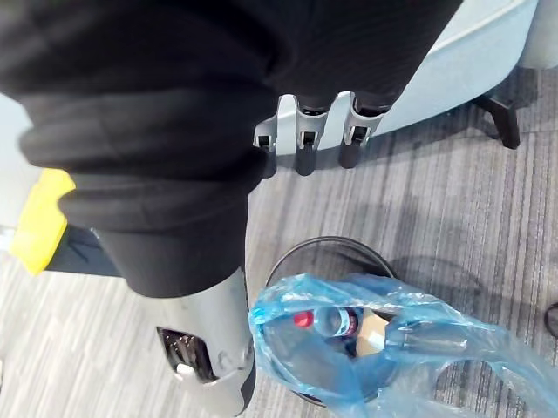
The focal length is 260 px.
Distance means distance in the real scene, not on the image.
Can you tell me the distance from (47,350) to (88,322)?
0.410 metres

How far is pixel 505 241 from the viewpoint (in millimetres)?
466

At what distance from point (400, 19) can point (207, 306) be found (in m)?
0.094

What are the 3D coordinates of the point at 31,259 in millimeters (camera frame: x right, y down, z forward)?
(-660, 116, 711)

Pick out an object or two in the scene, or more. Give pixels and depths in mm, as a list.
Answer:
- red-capped bottle (330, 320): 429 mm

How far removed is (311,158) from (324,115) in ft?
0.143

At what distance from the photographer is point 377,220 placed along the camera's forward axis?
0.593 metres

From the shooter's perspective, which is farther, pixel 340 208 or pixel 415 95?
pixel 340 208

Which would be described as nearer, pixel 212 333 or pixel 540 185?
pixel 212 333

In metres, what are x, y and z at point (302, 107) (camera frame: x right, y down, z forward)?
(0.013, -0.048, 0.116)

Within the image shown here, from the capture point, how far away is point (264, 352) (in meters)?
0.408

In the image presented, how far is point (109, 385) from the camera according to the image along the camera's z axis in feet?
3.115

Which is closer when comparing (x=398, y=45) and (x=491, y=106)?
(x=398, y=45)

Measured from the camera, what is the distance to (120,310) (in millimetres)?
1060

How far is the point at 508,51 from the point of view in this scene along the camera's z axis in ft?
1.122

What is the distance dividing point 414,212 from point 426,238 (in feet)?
0.197

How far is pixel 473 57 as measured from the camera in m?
0.332

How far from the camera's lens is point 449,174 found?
54.4cm
